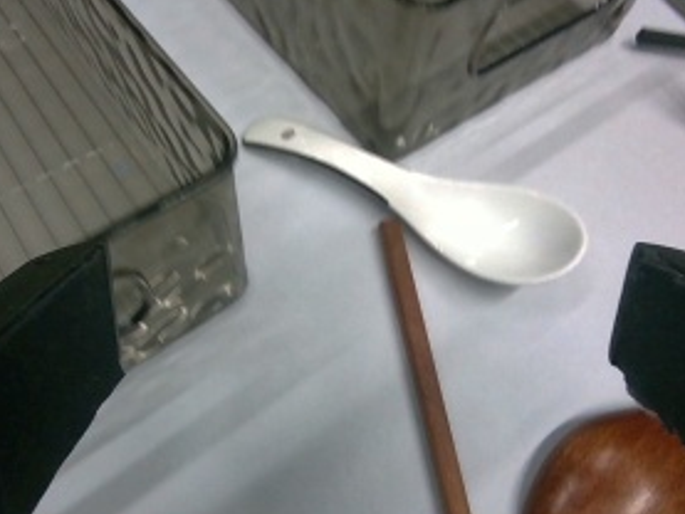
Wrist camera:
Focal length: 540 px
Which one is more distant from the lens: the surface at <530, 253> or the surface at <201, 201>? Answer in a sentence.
Depth comparison of the surface at <530, 253> and the surface at <201, 201>: the farther is the surface at <530, 253>.
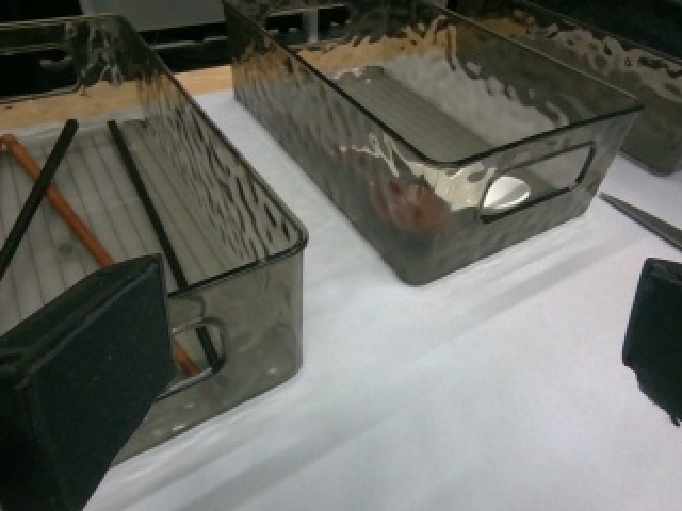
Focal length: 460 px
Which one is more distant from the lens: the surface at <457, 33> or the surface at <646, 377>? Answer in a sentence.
Depth comparison of the surface at <457, 33> and the surface at <646, 377>: the farther is the surface at <457, 33>.
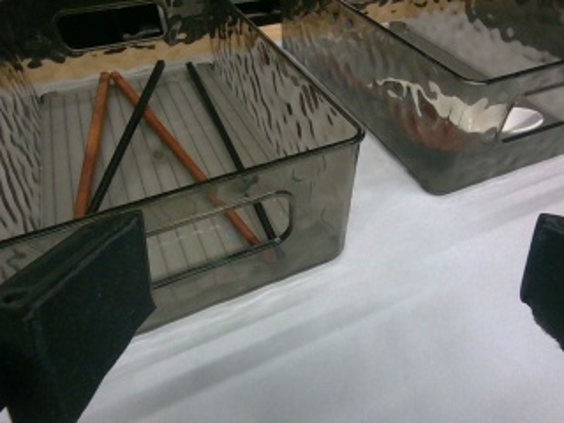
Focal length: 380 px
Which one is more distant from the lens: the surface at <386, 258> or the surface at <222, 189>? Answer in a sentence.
Depth comparison of the surface at <386, 258> and the surface at <222, 189>: the farther is the surface at <386, 258>.
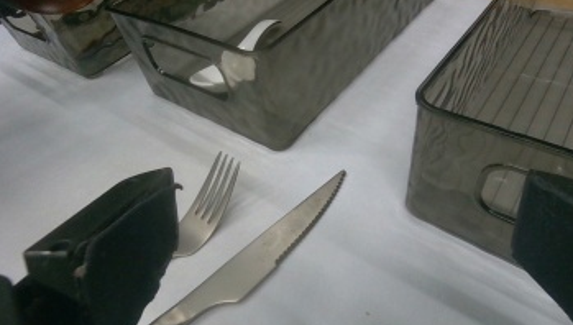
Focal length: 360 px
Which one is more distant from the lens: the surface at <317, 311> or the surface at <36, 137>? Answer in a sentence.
Depth comparison of the surface at <317, 311> and the surface at <36, 137>: the farther is the surface at <36, 137>.
